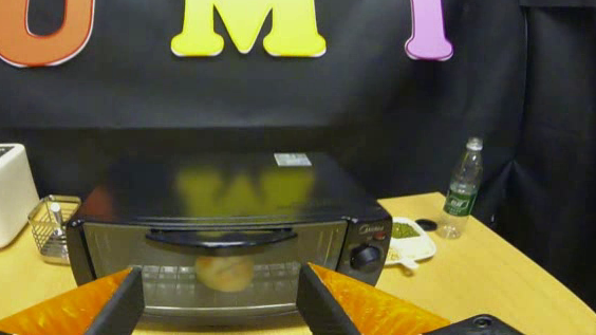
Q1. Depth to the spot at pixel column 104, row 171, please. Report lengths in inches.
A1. 24.4

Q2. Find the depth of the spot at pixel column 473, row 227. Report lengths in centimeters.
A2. 62.5

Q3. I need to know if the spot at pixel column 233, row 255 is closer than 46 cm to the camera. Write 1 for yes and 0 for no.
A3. 1

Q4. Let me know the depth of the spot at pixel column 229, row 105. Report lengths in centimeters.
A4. 65.5

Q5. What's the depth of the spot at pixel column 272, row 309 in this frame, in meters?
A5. 0.354

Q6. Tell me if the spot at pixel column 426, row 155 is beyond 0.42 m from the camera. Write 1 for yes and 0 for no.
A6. 1

